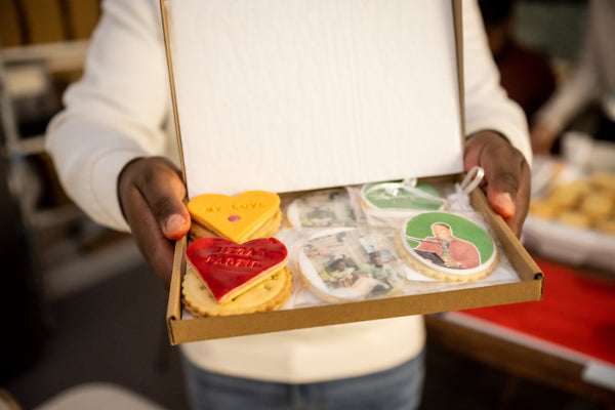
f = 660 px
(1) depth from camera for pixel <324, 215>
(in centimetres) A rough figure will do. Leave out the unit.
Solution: 51
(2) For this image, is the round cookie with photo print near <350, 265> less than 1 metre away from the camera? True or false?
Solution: true
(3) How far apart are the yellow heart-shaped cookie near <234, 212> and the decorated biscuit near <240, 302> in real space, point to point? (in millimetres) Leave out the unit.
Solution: 89
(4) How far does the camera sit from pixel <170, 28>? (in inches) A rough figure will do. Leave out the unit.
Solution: 19
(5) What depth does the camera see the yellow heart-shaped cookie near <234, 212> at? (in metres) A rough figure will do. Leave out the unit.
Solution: 0.49
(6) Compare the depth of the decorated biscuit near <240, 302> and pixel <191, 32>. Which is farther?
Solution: pixel <191, 32>
